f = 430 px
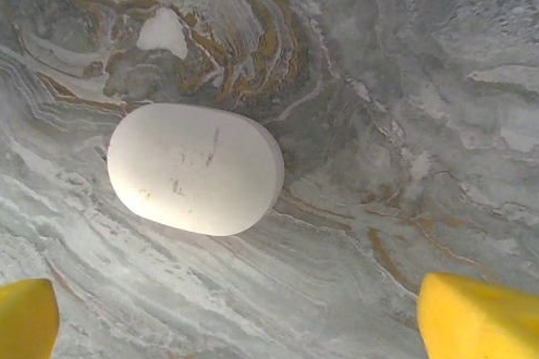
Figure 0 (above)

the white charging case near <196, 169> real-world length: 63 mm
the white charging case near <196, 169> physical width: 43 mm
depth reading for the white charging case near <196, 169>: 144 mm
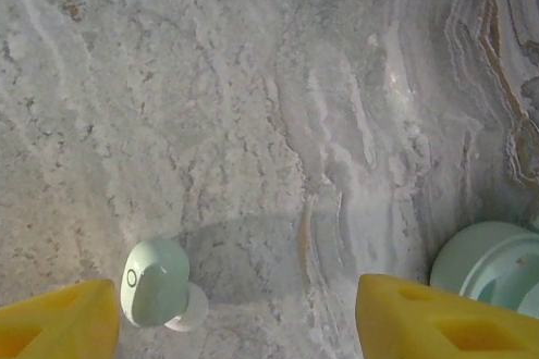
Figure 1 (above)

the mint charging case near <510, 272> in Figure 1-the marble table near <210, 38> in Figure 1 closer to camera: The marble table
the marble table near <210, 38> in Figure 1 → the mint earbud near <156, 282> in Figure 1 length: 59 mm
